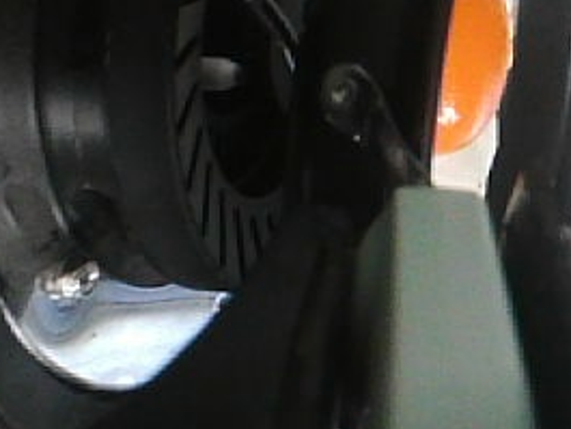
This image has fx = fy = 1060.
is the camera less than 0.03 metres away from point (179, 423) Nope.
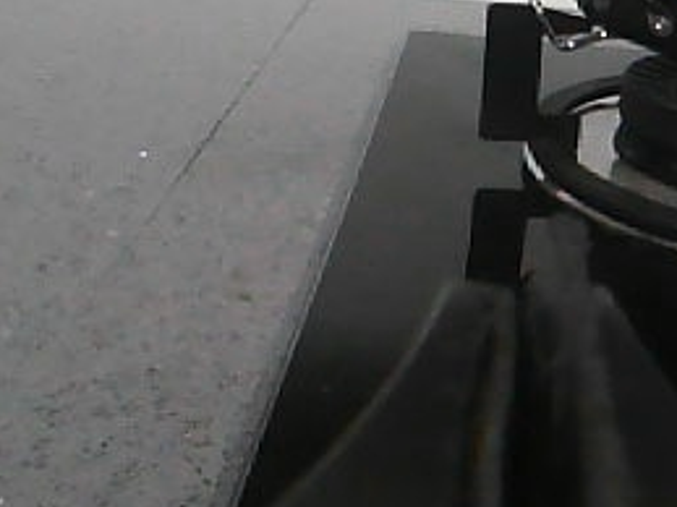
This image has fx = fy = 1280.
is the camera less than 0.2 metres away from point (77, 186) Nope.
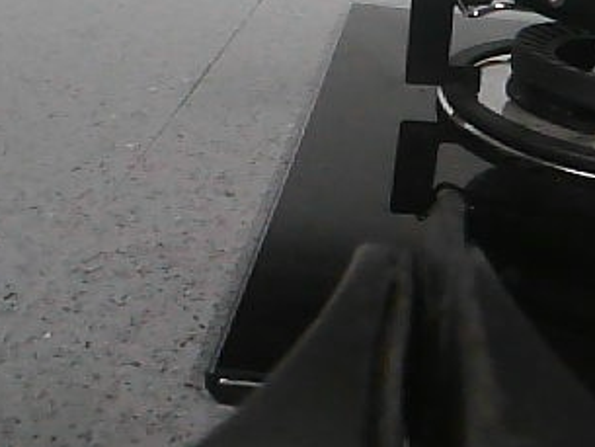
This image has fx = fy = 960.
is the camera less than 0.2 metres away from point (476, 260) Yep.
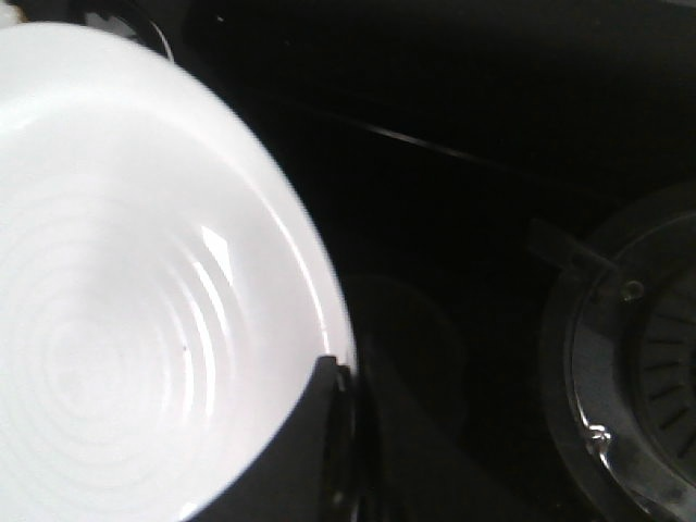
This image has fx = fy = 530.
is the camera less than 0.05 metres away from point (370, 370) Nope.
